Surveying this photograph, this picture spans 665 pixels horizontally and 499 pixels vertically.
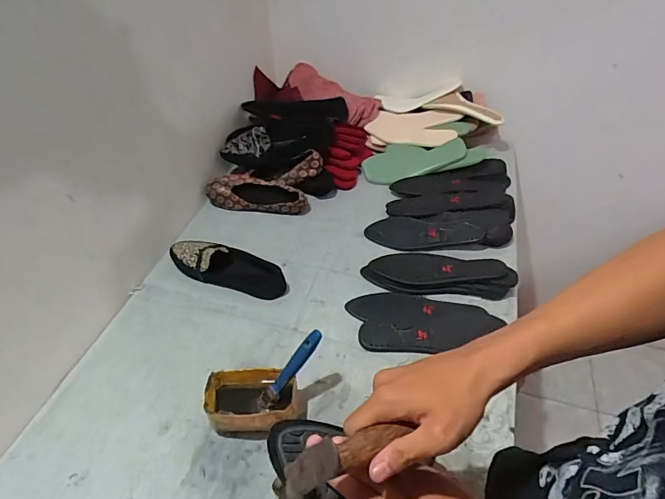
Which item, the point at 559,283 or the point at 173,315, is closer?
the point at 173,315

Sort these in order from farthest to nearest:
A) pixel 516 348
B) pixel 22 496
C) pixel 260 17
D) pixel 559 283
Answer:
pixel 559 283 > pixel 260 17 > pixel 22 496 > pixel 516 348

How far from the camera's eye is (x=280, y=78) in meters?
1.40

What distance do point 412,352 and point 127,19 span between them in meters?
1.20

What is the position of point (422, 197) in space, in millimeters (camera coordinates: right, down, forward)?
(201, -116, 969)

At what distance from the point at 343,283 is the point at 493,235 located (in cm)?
31.8

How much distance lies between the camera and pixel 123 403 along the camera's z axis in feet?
2.20

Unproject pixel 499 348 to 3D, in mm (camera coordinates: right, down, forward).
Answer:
(141, 84, 366)

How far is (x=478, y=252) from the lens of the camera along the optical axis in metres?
0.87

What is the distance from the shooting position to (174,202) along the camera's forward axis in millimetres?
946

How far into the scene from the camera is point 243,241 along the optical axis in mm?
900

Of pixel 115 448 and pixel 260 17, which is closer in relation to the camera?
pixel 115 448

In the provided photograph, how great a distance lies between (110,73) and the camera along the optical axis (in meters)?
0.70

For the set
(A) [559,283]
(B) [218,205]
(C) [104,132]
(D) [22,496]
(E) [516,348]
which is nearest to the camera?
(E) [516,348]

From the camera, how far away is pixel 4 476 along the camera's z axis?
59.7 centimetres

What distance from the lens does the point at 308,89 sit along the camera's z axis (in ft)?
4.21

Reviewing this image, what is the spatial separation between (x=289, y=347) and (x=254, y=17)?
85.7 cm

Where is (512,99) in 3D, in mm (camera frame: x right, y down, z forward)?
(460, -385, 1108)

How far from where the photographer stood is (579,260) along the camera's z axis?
143.5cm

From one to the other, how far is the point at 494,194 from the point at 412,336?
0.43 m

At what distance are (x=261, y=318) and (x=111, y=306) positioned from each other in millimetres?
278

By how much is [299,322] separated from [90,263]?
36.9 cm

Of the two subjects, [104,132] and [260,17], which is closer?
[104,132]
